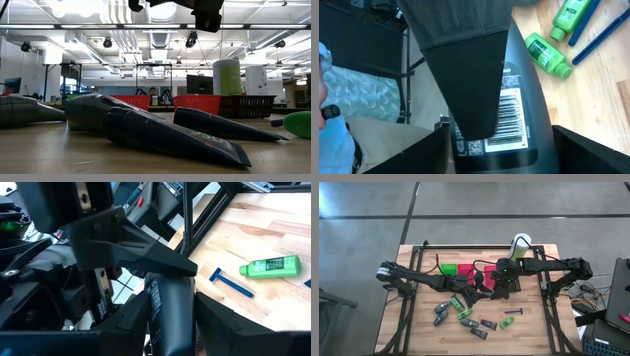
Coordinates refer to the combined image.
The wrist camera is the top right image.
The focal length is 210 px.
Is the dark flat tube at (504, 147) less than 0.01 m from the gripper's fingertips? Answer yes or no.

No

